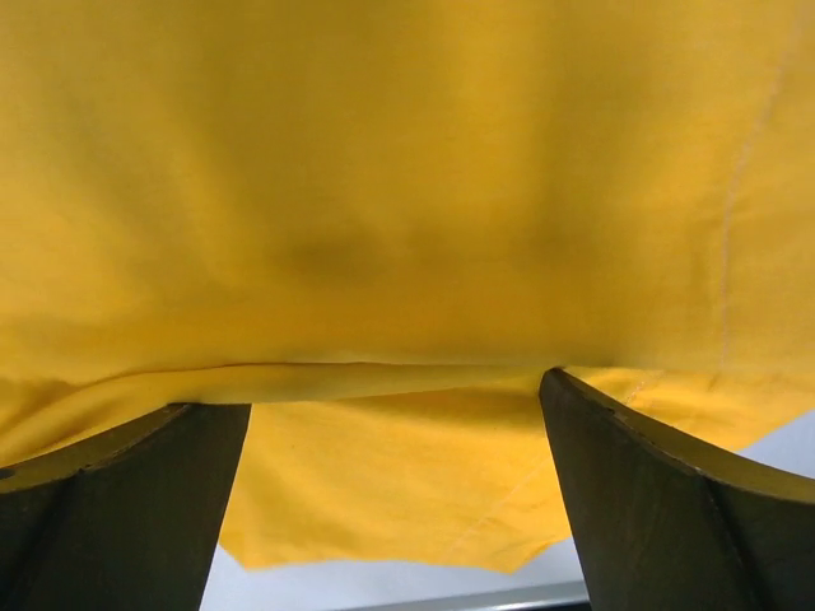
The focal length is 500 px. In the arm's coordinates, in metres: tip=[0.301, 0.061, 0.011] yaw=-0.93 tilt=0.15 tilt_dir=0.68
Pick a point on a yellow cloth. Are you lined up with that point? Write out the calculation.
Yellow cloth: at (284, 200)
Spot straight below the gripper: (394, 377)
Gap right in the image: about -0.024 m
Gap up in the image: about 0.060 m
Image right, in the arm's axes = (cos(yaw), sin(yaw)) = (cos(-0.93), sin(-0.93)) = (0.598, -0.802)
Image up, in the arm's axes = (-sin(yaw), cos(yaw)) = (0.802, 0.598)
Move = gap right * image right + gap up * image up = -0.024 * (0.598, -0.802) + 0.060 * (0.802, 0.598) = (0.034, 0.055) m
New position = tip + move = (0.301, 0.061) + (0.034, 0.055) = (0.335, 0.116) m
Length of the move = sqrt(0.034^2 + 0.055^2) = 0.065 m
Lined up (within 0.02 m)? 0.065 >= 0.02, so no
